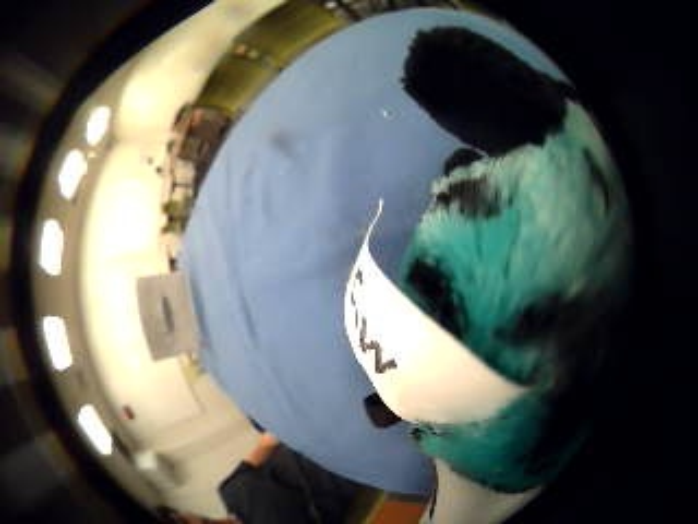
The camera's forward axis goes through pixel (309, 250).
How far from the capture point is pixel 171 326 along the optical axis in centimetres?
32.5

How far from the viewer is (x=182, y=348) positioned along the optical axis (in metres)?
0.33

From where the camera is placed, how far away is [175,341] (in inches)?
12.68

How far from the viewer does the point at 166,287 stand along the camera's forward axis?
0.34 meters
